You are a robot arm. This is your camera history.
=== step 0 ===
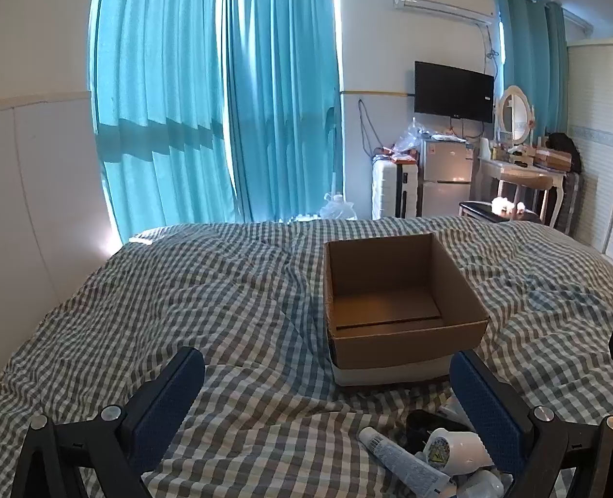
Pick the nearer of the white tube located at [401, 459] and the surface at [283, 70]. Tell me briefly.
The white tube located at [401, 459], it seems.
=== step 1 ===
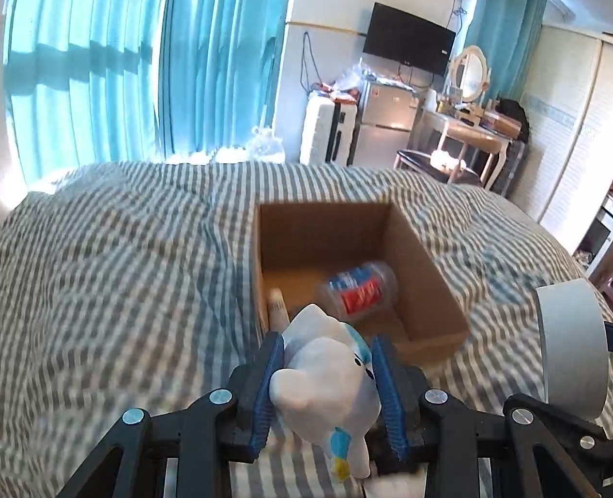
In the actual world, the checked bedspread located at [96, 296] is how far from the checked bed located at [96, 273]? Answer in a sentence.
That's roughly 1.8in.
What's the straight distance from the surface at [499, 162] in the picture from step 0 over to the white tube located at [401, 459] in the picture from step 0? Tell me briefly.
About 95.1in.
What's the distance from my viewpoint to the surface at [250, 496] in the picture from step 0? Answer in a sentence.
It's 6.6in away.
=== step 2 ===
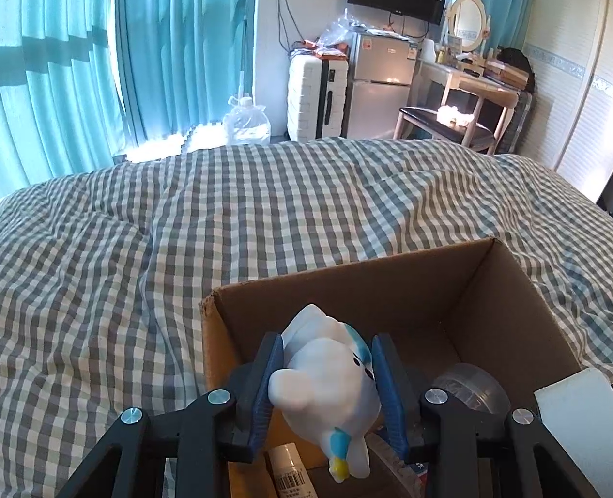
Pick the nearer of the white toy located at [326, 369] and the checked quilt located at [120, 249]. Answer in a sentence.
I'd say the white toy.
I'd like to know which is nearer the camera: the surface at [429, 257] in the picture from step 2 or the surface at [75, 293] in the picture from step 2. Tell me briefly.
The surface at [429, 257] in the picture from step 2.
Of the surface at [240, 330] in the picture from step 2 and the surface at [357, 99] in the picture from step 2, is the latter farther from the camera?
yes
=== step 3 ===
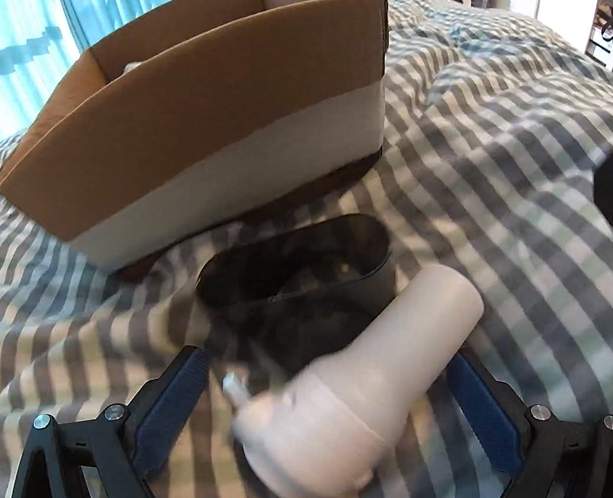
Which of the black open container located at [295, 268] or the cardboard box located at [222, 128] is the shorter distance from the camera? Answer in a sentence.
The cardboard box is the nearer one.
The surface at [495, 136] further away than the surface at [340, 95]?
yes
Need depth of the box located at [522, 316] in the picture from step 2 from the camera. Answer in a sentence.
The depth is 5.9in.
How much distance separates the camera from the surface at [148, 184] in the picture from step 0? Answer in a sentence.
The camera is 47.1in from the surface at [148, 184] in the picture from step 0.
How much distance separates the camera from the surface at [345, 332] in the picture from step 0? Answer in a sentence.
It's about 17.7in away.
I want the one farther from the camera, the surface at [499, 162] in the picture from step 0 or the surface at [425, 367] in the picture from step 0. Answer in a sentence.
I think the surface at [499, 162] in the picture from step 0.
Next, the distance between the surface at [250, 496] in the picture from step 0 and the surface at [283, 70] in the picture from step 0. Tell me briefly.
100.7in
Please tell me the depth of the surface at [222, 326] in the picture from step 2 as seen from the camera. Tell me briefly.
Somewhere near 6.3in.
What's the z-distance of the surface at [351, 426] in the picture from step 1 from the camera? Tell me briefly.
Roughly 3.6in.
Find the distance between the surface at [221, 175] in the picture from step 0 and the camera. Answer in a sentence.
It's 89.4in away.
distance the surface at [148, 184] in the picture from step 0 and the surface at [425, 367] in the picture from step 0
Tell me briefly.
Around 51.3in.
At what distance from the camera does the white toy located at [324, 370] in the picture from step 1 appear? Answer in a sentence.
I'd say 3.8in.
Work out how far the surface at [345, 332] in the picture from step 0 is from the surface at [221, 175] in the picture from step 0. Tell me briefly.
Estimated: 82.5in.
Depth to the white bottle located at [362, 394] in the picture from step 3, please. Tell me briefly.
Depth: 3.1in.
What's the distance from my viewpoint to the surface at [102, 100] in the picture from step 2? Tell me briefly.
Somewhere near 51.4in.
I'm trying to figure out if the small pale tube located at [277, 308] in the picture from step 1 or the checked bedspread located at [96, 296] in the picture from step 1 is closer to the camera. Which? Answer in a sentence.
The checked bedspread is closer to the camera.
